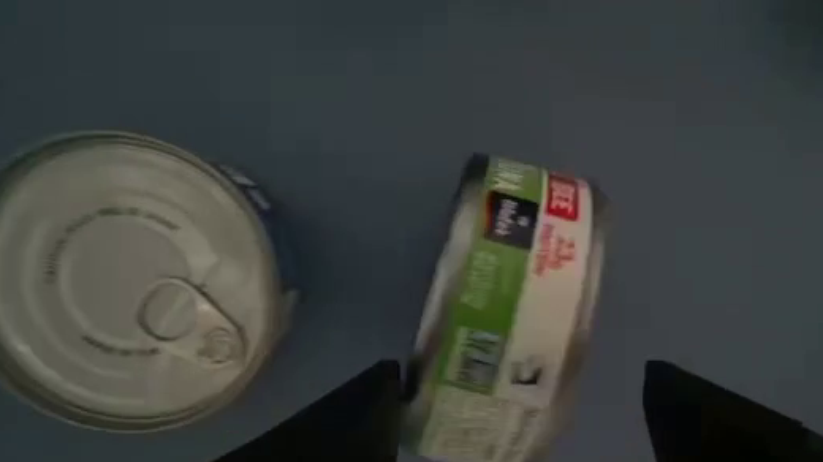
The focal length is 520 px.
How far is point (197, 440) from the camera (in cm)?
18.2
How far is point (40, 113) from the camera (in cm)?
16.3
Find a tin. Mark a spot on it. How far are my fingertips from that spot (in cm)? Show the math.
Where the fingertips would meet: at (527, 376), depth ≈ 10.9 cm
Tin: at (133, 276), depth ≈ 14.2 cm
Ahead = object depth − fingertip depth = 14.2 − 10.9 = 3.3 cm
Right of the fingertips ≈ -10.6 cm
Down from the fingertips ≈ -2.2 cm
Total distance = √(ahead² + right² + down²) = √(3.3² + (-10.6)² + (-2.2)²) = 11.3 cm
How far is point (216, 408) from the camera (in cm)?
15.0
